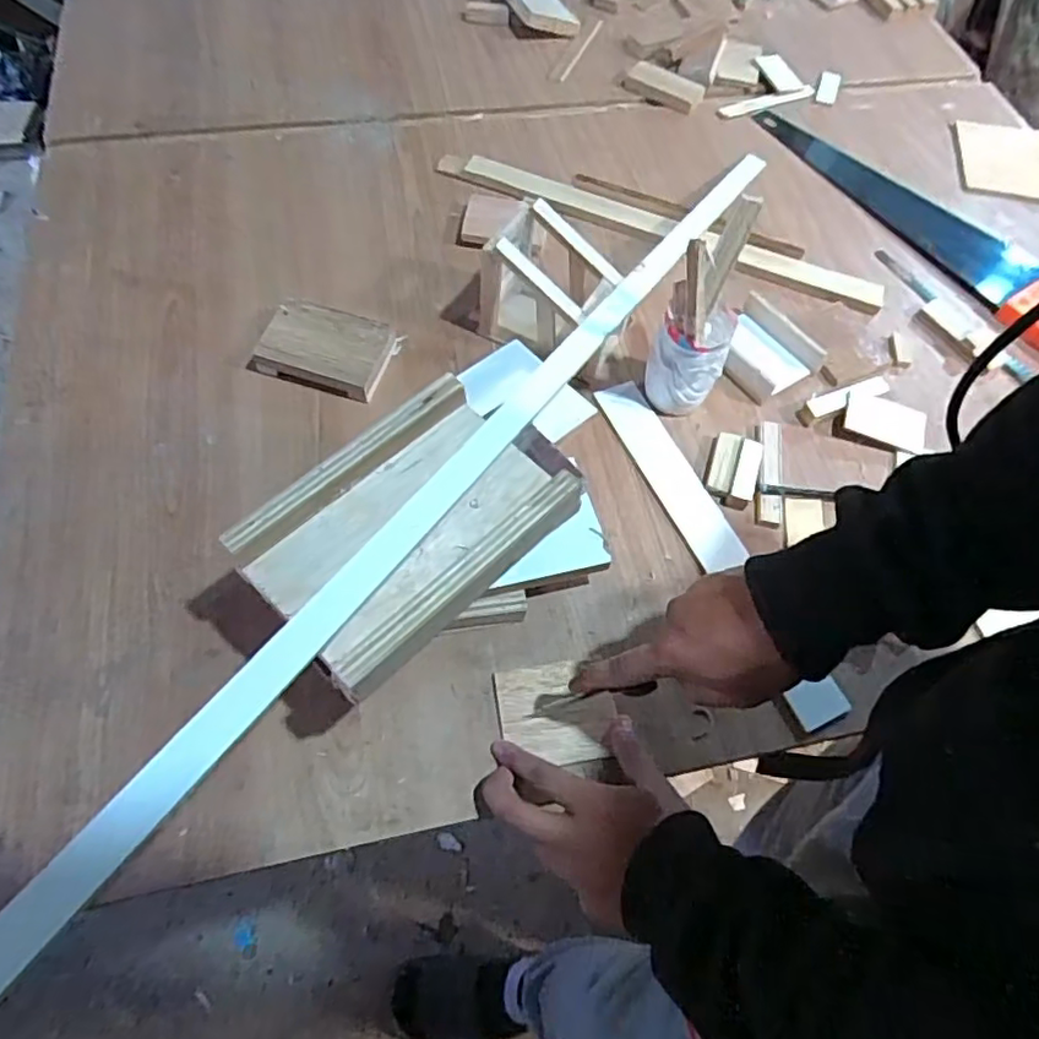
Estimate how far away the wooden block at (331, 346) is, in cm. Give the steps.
Edges: (261, 333), (386, 369)
Physical size ≈ 12.2 cm
Apparent size = √((386 − 261)² + (369 − 333)²) = 130 px
Focal length ≈ 700 px
Depth = focal length × physical size / apparent size = 700 × 12.2 / 130 = 65.7 cm
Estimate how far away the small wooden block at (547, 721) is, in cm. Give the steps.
Edges: (496, 713), (617, 713)
Physical size ≈ 8.9 cm
Apparent size = 617 − 496 = 121 px
Depth = focal length × physical size / apparent size = 700 × 8.9 / 121 = 51.5 cm
